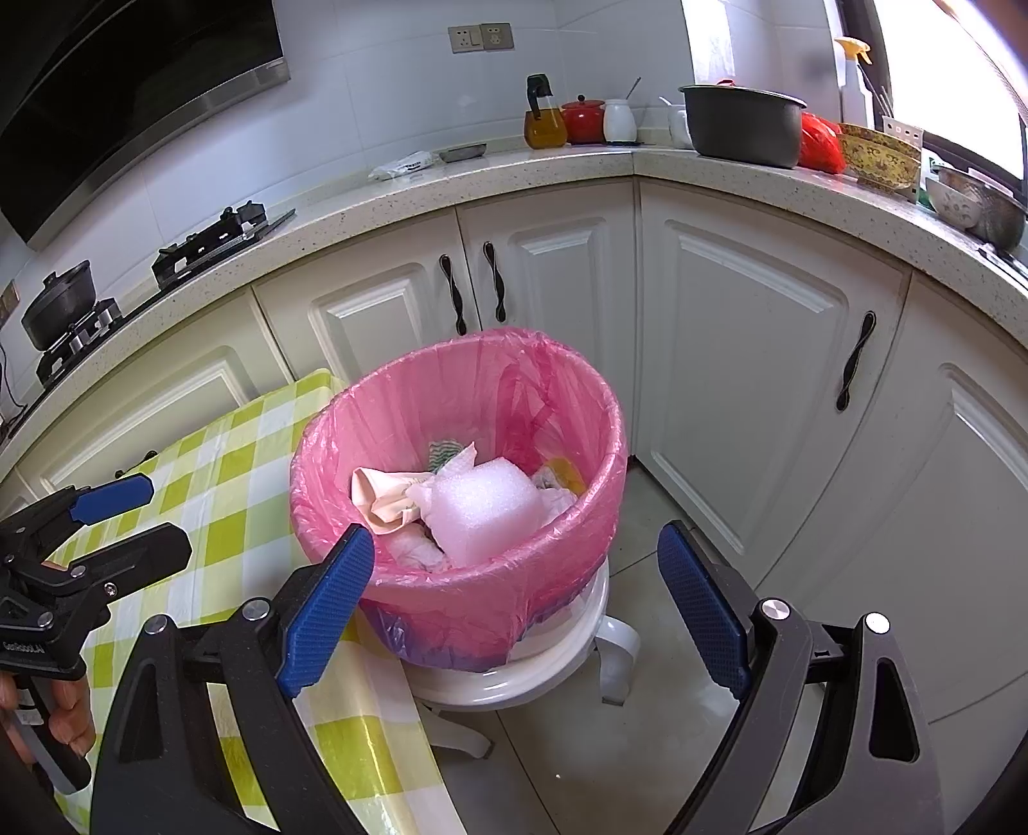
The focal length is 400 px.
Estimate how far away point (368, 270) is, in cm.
47.5
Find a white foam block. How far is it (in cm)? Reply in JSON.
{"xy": [490, 509], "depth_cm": 26.5}
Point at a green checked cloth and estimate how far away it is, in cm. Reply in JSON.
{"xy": [219, 482], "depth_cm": 36.3}
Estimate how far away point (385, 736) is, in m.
0.186
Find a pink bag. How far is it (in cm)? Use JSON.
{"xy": [530, 401], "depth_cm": 36.5}
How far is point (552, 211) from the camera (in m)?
0.522
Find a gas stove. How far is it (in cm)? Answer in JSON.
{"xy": [223, 239], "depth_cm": 49.7}
